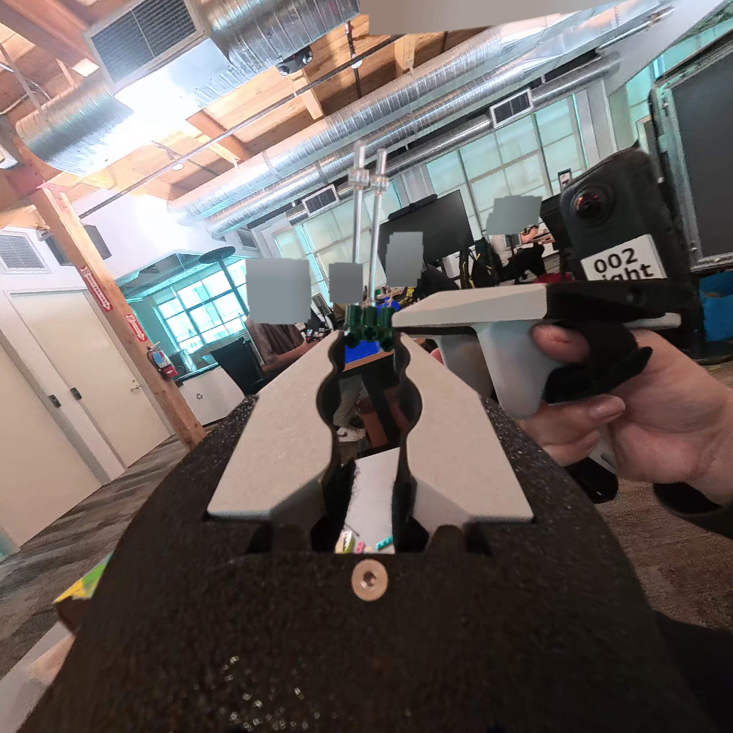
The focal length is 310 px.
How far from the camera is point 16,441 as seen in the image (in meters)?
3.095

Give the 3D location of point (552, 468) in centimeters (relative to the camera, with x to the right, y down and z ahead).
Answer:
(4.4, 2.4, 7.3)

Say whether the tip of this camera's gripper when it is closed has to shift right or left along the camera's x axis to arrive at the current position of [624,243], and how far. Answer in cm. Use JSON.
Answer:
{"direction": "right", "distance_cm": 15.1}

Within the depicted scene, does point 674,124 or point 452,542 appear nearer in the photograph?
point 452,542

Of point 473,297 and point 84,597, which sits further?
point 84,597

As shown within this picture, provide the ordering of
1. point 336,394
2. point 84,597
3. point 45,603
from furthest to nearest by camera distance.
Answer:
point 45,603 > point 84,597 > point 336,394

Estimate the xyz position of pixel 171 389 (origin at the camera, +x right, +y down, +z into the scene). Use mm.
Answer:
(-2138, 249, 3374)

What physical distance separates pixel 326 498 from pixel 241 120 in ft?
17.164

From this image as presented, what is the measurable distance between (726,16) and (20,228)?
9221mm

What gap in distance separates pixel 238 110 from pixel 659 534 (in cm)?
518.7

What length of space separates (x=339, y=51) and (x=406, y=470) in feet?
16.206

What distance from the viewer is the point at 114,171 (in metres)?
3.644

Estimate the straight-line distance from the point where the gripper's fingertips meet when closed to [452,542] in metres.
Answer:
0.107

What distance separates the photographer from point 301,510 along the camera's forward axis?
0.223ft

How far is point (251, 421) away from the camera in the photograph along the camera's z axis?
0.280 feet

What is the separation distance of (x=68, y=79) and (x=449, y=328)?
4.167 metres

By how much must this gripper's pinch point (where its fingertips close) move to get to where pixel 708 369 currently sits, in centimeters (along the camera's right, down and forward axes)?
(167.2, 2.9, 135.0)

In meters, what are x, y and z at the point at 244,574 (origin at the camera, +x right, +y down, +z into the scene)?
(-0.020, 0.034, 0.050)

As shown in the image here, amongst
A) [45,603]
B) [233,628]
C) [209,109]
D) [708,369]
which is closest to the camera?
[233,628]

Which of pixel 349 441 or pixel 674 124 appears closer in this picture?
pixel 674 124

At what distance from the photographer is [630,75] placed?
186.36 inches

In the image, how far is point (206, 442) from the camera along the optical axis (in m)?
0.079

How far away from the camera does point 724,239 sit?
0.509m

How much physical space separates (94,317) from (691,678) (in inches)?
228.34

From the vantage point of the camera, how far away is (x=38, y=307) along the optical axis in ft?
11.944

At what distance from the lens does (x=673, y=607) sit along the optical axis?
766mm

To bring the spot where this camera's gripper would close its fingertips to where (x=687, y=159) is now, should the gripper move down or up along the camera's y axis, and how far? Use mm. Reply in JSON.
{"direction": "up", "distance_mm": 321}
